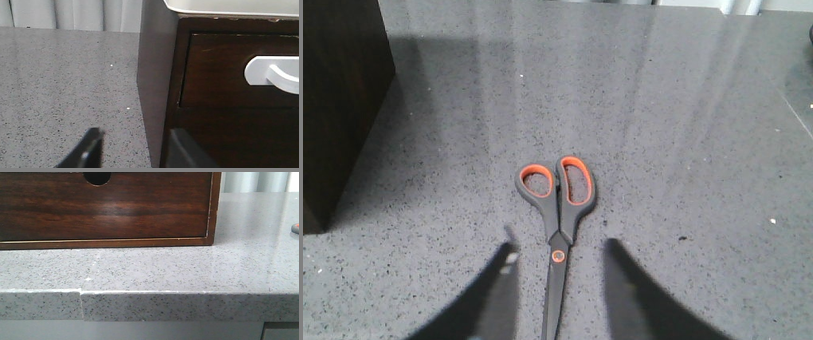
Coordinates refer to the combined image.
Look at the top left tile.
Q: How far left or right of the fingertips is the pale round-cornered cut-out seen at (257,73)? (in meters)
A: Right by 0.11m.
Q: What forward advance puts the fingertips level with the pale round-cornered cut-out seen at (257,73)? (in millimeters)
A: 159mm.
